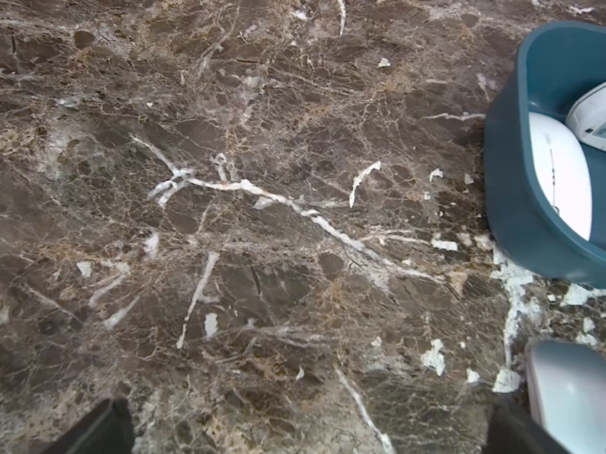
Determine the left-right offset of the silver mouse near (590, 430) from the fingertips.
right 0.151 m
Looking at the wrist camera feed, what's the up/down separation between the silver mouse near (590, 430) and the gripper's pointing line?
down 0.098 m
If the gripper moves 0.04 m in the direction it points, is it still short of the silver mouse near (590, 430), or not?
yes
